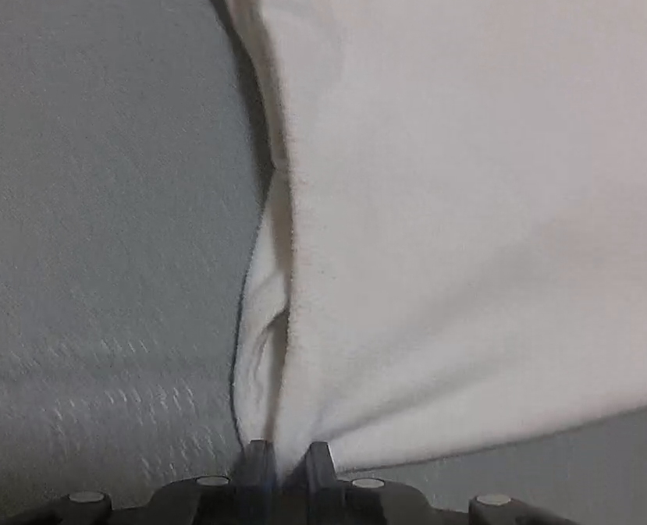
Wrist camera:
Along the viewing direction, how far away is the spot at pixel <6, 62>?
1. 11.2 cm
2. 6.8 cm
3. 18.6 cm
3. 18.6 cm

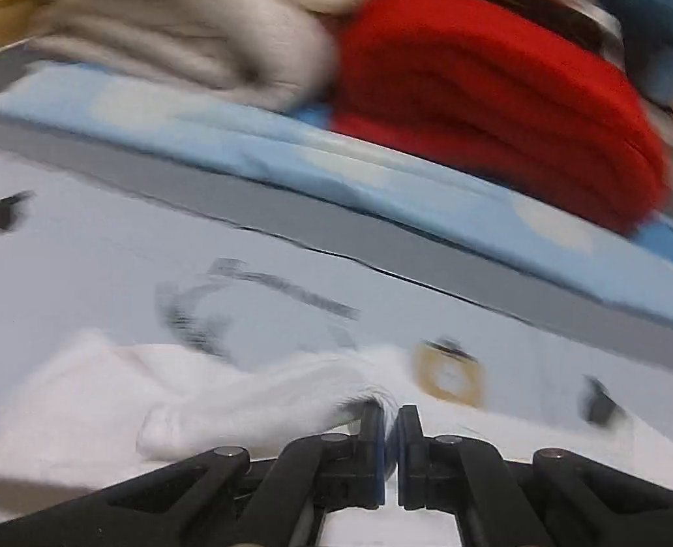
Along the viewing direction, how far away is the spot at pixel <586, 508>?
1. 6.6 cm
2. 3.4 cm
1. 6.6 cm

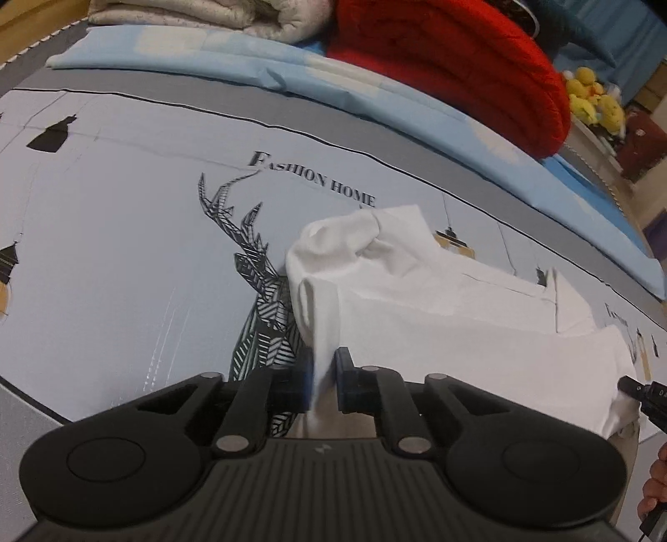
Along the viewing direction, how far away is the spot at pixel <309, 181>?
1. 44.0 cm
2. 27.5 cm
2. 27.5 cm

